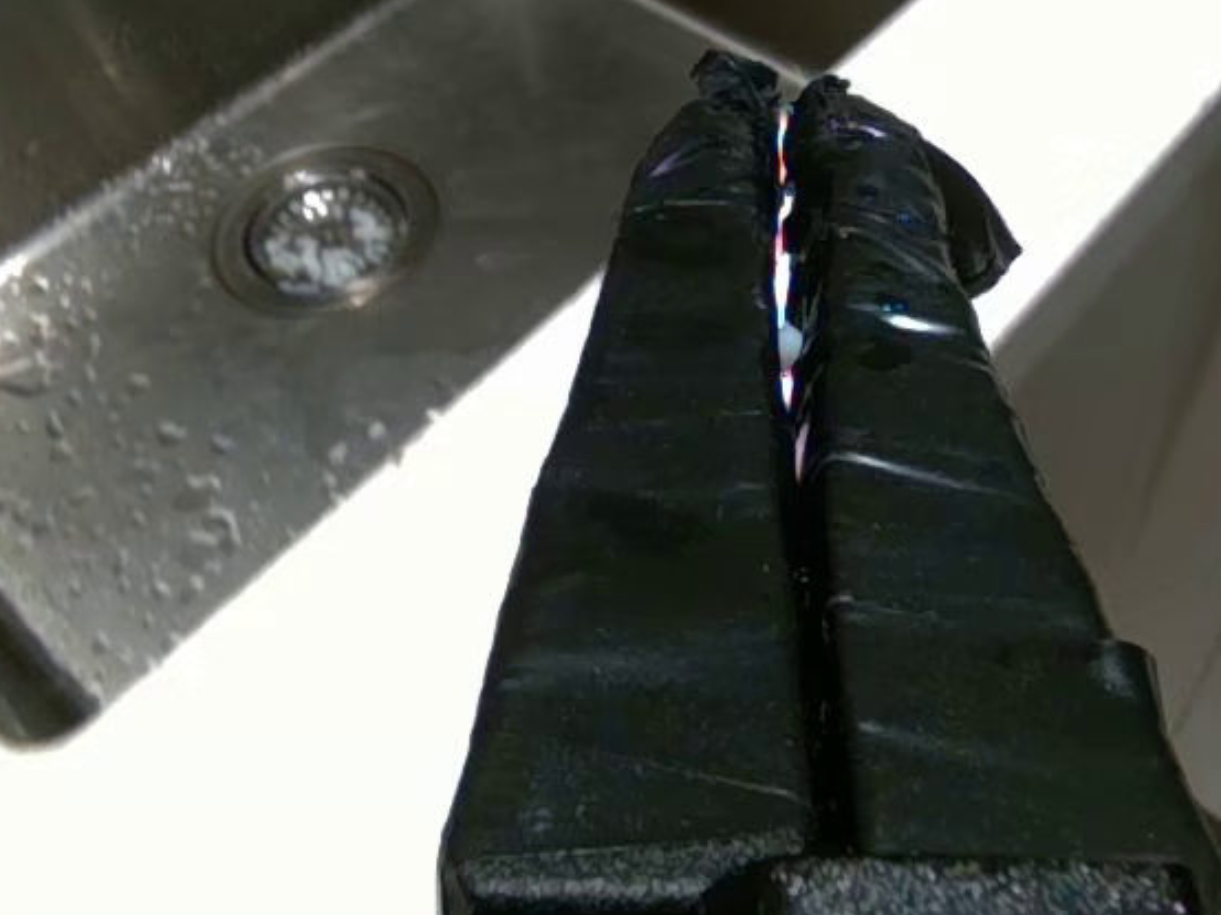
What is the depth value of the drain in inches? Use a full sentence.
From the viewpoint of this photo, the drain is 29.6 inches away.
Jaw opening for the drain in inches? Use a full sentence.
The estimated width of the drain is 4.5 inches.
